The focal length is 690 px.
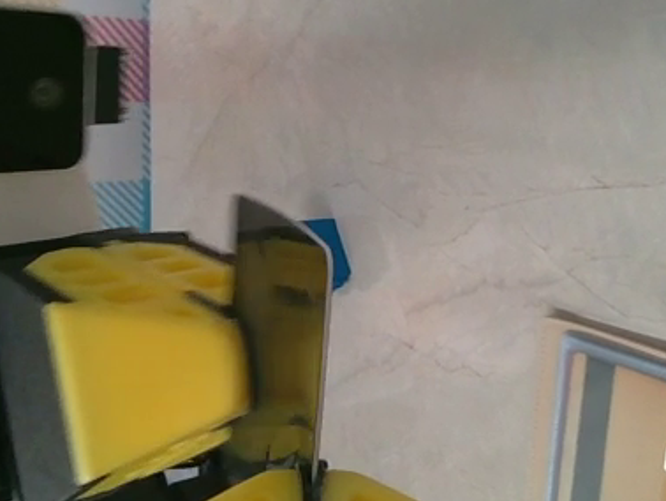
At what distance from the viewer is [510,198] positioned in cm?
31.7

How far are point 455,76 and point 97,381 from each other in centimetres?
26.1

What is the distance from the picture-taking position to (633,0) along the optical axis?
0.259m

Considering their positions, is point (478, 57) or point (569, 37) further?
point (478, 57)

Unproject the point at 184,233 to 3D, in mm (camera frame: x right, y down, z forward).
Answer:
(-40, -4, 183)

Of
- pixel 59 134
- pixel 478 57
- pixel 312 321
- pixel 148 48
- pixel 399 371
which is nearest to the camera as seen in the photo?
pixel 312 321

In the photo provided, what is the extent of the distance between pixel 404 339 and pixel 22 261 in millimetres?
267

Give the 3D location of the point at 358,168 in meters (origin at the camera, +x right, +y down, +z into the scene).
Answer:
(0.015, -0.049, 0.412)

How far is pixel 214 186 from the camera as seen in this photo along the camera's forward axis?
0.586 m

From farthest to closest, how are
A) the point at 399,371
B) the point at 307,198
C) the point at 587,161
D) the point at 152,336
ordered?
the point at 307,198 → the point at 399,371 → the point at 587,161 → the point at 152,336

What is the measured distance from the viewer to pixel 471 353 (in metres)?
0.347

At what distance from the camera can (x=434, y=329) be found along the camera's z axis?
14.50 inches

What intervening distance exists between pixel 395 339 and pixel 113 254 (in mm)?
255

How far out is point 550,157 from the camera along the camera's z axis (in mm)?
298

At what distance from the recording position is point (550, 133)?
297 millimetres

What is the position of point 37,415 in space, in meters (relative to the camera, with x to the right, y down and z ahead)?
(-0.060, 0.034, 0.138)

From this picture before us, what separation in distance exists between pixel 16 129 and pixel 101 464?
9.2 centimetres

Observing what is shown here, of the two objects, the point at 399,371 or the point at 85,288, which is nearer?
the point at 85,288

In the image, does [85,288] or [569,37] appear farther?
[569,37]

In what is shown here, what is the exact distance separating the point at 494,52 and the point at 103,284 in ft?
0.770

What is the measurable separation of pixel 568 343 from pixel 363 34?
0.679 feet

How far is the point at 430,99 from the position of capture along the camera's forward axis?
0.356 metres

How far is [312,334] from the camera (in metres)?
0.103
